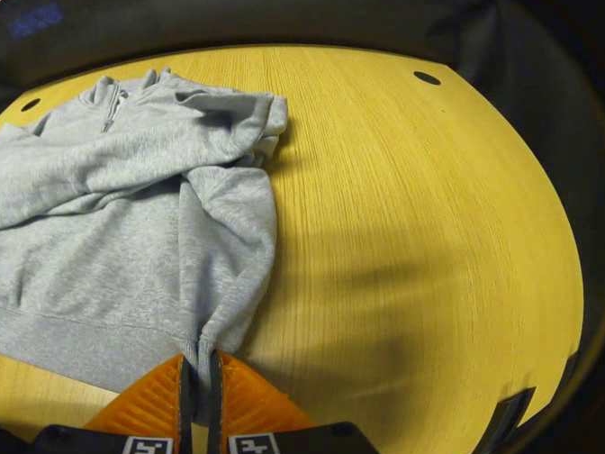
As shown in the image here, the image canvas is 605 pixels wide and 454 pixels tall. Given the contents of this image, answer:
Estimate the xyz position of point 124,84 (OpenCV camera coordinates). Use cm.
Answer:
(-27.2, -28.5, 36.5)

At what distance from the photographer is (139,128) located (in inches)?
8.61

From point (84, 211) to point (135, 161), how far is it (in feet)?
0.25

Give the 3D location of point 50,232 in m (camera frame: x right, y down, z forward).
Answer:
(-0.229, 0.005, 0.193)

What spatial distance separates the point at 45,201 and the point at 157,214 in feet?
0.40

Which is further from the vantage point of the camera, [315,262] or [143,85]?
[143,85]

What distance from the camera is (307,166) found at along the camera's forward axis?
0.29 metres

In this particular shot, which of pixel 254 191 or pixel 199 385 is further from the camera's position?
pixel 254 191

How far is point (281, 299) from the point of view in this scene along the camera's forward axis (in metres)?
0.21

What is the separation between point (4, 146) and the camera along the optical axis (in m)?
0.20

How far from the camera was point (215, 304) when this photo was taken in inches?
6.64

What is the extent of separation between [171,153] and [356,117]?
0.25 m

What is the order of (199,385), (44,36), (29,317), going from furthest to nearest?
(44,36) → (29,317) → (199,385)

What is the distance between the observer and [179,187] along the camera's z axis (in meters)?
0.24

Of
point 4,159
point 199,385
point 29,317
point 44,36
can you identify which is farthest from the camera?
point 44,36

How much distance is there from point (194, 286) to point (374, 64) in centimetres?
55.6

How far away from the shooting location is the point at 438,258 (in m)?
0.25

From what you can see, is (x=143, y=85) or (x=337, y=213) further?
(x=143, y=85)

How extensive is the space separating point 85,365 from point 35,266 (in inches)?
4.67

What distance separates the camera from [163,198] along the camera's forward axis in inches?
9.25

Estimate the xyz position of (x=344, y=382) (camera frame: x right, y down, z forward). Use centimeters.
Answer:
(4.1, 12.2, 18.1)

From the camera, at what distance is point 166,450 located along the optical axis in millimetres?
51

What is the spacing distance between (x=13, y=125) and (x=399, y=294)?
52.4cm
